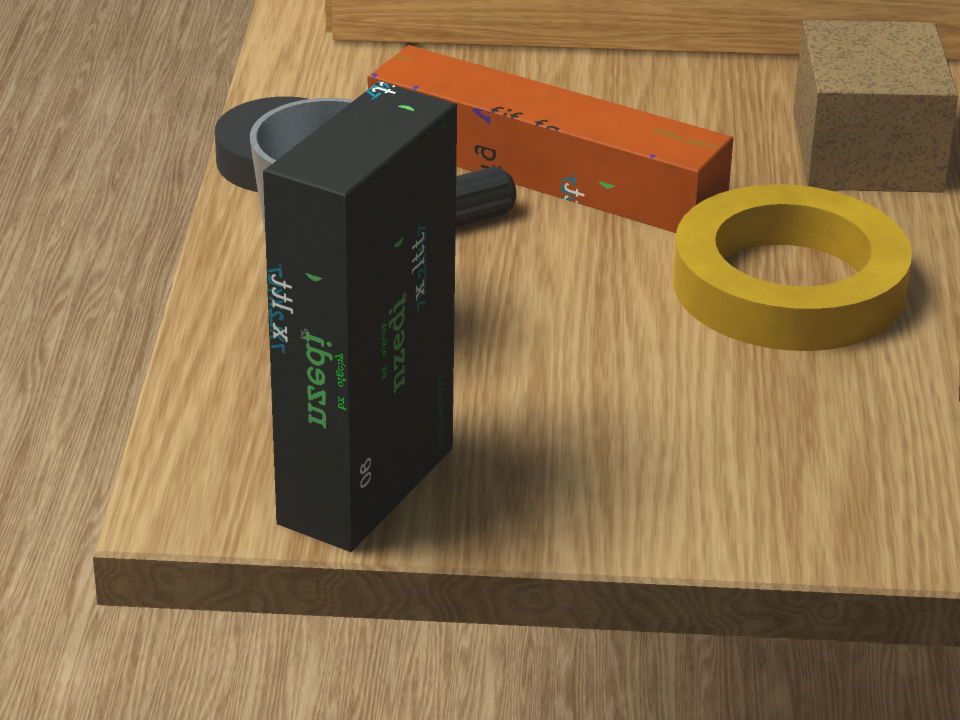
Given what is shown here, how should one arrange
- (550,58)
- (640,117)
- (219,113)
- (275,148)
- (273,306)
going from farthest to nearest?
1. (219,113)
2. (550,58)
3. (640,117)
4. (275,148)
5. (273,306)

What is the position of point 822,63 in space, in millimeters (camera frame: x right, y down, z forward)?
(179, -155, 1276)

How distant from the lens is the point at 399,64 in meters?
1.307

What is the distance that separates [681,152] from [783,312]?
0.411 feet

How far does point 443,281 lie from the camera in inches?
40.54

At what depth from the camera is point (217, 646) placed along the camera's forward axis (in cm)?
199.3

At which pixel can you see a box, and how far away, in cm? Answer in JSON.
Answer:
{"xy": [570, 140], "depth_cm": 125.0}

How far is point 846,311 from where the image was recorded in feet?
3.778

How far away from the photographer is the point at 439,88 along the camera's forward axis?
50.60 inches

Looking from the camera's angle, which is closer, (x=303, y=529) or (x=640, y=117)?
(x=303, y=529)

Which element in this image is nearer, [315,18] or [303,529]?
[303,529]

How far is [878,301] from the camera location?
1.159 m

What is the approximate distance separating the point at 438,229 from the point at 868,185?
351 mm

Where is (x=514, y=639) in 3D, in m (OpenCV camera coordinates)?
(0.028, 0.229, 2.006)

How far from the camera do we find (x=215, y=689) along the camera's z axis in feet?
6.398

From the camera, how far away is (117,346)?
2.346m

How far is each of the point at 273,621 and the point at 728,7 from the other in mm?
817

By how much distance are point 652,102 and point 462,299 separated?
0.228 m
